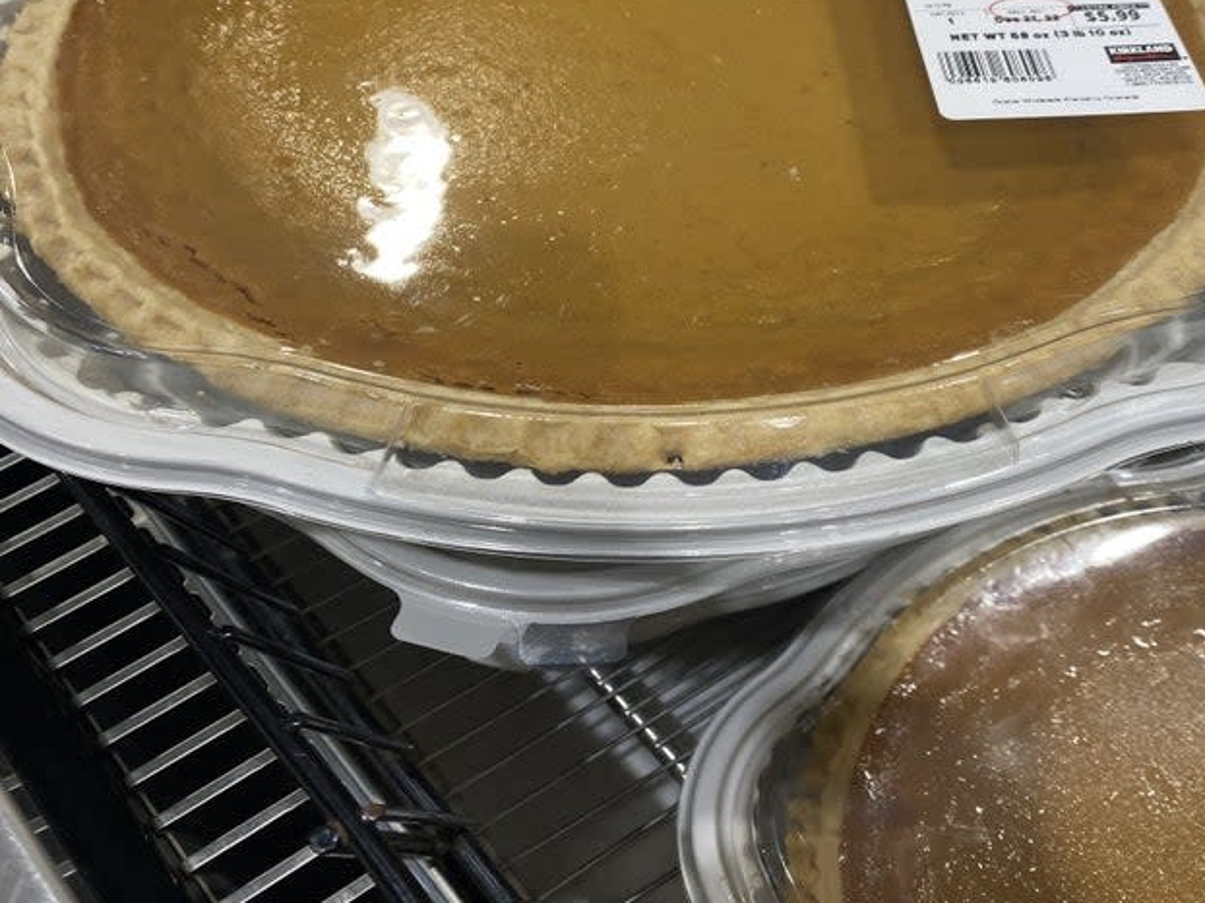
distance from the pie filling at pixel column 580, row 111 to the barcode at pixel column 996, row 66 is roughly 9.6 cm
The pie filling at pixel column 580, row 111 appears at a camera distance of 46.9 cm.
The range from the camera to the barcode at pixel column 996, row 66 is 46.4 cm.
Comparing how far the surface at column 285, row 407 and the surface at column 744, row 68 are from the camera, the nearer is the surface at column 285, row 407.
From the lens, the surface at column 739, row 161 is about 45.8 cm away.
From the lens, the surface at column 1095, row 615 is about 45.8 cm away.
The segment joining the surface at column 739, row 161 and the surface at column 744, row 68 has a length of 3.2 cm.
